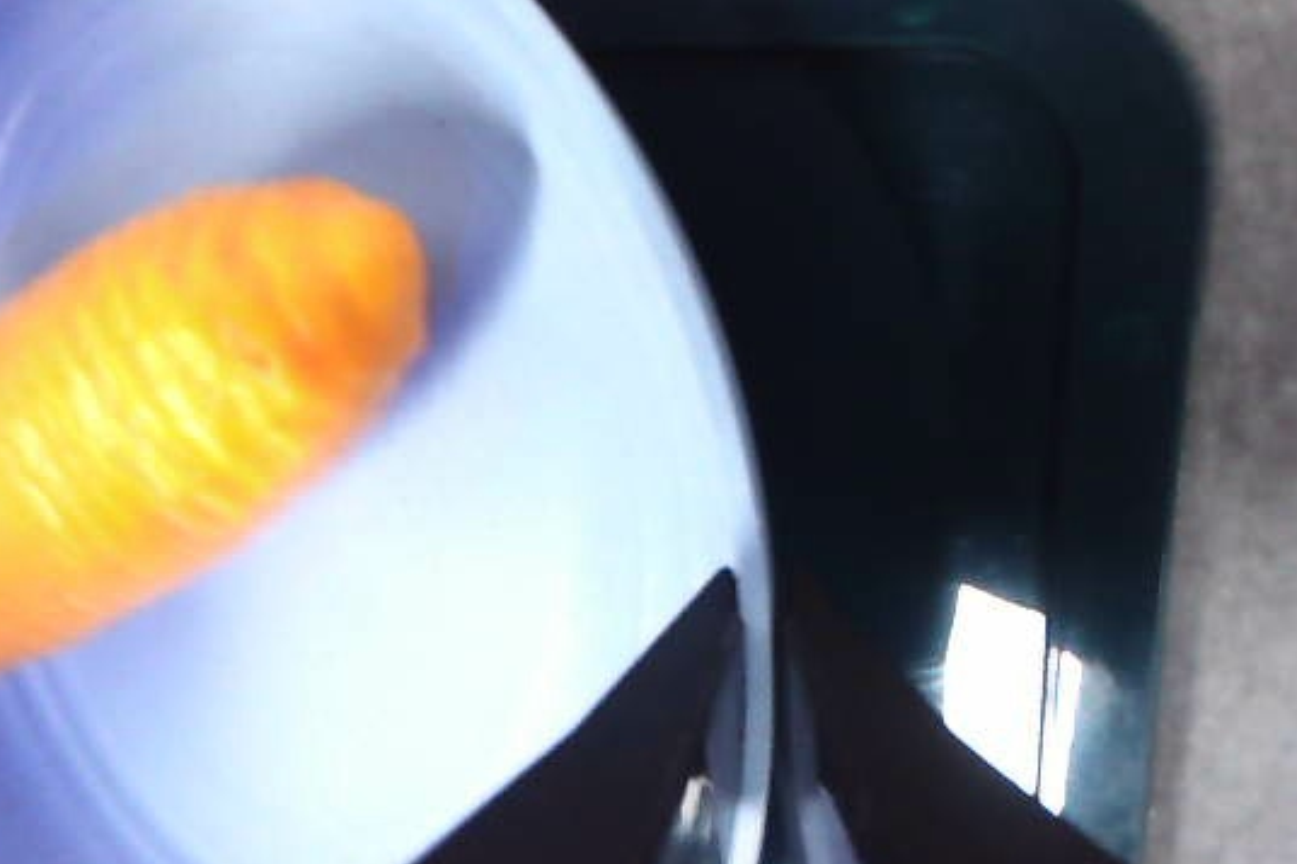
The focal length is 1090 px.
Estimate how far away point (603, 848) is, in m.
0.069
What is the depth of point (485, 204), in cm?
14.7
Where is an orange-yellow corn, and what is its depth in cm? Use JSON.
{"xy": [163, 388], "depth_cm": 13.3}
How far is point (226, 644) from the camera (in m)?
0.180
